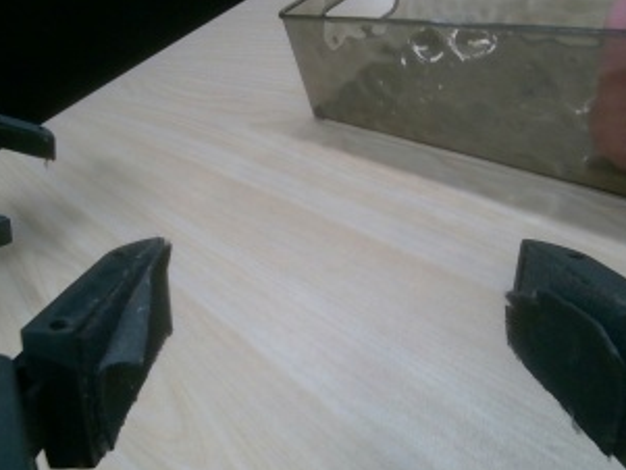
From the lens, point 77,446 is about 66 mm away.
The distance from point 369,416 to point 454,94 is 161 mm.
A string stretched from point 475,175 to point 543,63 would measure 71 mm.
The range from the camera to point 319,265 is 233 mm.
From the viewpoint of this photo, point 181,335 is 224 mm away.
